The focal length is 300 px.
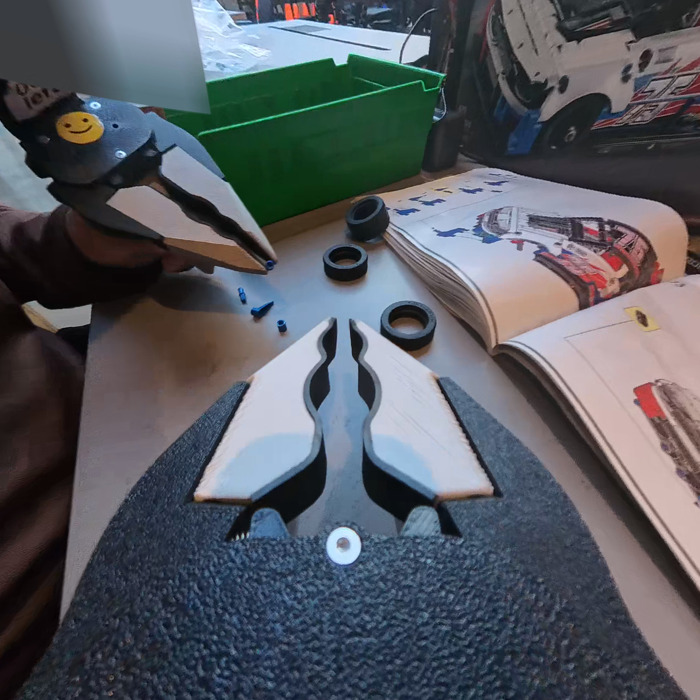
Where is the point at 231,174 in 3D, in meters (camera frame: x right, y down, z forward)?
(-0.117, -0.174, 0.300)

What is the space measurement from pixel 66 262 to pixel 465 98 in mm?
507

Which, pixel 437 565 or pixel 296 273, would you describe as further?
pixel 296 273

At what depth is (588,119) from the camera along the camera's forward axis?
0.977 ft

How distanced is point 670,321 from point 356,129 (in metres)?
0.333

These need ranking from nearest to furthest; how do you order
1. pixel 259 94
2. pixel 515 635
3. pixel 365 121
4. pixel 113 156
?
pixel 515 635, pixel 113 156, pixel 365 121, pixel 259 94

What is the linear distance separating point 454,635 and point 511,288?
0.225m

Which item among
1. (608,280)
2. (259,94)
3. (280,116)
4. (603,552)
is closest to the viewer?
(603,552)

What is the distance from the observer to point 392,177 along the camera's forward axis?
0.404 metres

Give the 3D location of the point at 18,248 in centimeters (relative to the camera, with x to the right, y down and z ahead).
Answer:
(-28.1, -8.6, 25.3)

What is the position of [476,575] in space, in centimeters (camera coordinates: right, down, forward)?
(2.0, 3.6, 4.8)

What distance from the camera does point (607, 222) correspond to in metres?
0.251

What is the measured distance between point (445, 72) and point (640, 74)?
256mm

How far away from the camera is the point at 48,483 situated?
0.192 metres

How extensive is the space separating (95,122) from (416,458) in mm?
278

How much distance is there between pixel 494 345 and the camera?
218mm

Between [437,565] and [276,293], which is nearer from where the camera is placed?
[437,565]

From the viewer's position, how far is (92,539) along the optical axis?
0.164 metres

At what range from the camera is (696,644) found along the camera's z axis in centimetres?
12.8

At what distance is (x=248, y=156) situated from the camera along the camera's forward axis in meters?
0.295

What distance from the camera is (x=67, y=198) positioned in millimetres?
182

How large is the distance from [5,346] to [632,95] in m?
0.536

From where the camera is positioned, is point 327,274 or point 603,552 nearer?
point 603,552
